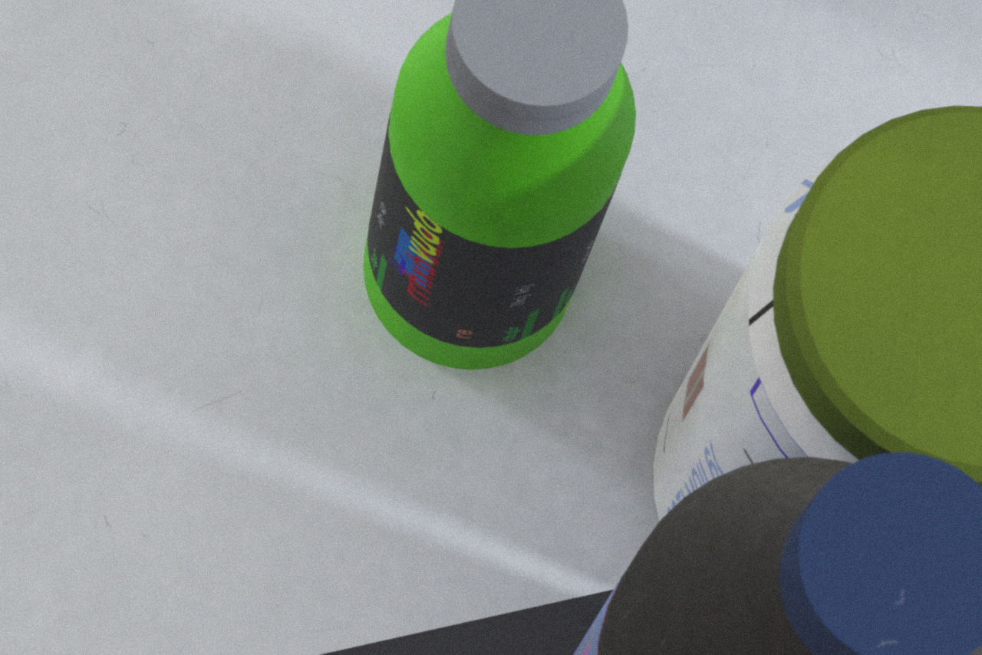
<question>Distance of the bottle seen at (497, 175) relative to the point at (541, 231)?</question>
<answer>2 cm</answer>
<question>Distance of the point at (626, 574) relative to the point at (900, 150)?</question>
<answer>9 cm</answer>
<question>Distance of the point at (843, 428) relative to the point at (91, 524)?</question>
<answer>18 cm</answer>
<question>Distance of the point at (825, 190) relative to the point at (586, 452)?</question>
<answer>13 cm</answer>
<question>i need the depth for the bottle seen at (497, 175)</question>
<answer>52 cm</answer>
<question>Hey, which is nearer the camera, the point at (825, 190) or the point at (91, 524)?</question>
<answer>the point at (825, 190)</answer>
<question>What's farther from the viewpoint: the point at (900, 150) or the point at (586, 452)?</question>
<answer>the point at (586, 452)</answer>
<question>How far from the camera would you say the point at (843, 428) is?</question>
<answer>48 cm</answer>
